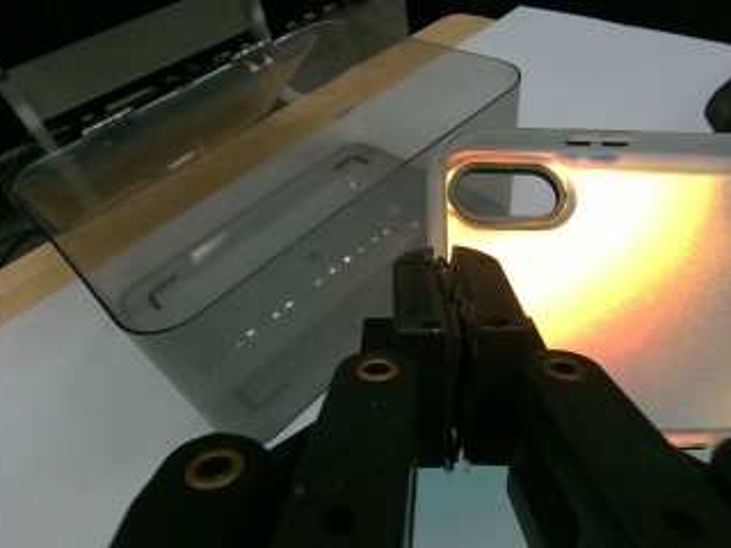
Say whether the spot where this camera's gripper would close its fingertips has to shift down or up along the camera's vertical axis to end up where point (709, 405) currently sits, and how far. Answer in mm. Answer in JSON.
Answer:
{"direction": "down", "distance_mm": 19}

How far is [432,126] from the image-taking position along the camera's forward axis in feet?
1.11

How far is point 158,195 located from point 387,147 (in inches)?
6.76

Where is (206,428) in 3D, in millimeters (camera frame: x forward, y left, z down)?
(259, 81, 79)

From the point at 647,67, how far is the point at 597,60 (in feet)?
0.14

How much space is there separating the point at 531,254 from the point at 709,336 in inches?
1.62

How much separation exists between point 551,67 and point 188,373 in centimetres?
41.8

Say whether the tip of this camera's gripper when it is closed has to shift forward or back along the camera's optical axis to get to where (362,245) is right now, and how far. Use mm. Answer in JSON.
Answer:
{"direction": "forward", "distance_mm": 111}

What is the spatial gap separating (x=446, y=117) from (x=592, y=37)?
264 millimetres

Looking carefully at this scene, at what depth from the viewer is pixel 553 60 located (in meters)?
0.46

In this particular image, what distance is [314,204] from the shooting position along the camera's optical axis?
371 millimetres

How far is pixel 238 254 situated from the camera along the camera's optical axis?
1.134 feet

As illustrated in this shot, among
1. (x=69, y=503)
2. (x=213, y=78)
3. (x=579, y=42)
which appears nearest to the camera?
(x=69, y=503)

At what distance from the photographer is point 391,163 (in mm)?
389

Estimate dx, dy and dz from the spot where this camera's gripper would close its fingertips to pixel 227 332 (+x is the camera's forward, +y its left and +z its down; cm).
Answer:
(7.9, 6.9, 1.5)

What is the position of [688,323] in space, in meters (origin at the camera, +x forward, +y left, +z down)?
(0.102, -0.070, 0.011)

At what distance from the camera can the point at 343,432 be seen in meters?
0.06

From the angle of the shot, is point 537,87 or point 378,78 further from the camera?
point 537,87

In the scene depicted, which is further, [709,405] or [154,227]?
[154,227]

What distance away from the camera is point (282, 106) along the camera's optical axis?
14.17 inches

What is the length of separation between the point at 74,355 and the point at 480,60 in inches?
11.64

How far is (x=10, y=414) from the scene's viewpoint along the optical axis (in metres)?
0.29

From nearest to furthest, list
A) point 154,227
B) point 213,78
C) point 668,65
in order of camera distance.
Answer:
point 213,78, point 154,227, point 668,65

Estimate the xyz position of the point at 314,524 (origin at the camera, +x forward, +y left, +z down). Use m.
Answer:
(0.045, 0.005, 0.023)

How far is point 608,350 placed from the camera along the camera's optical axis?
4.05 inches

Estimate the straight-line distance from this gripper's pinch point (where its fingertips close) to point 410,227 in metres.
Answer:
0.13

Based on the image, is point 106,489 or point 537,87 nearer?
point 106,489
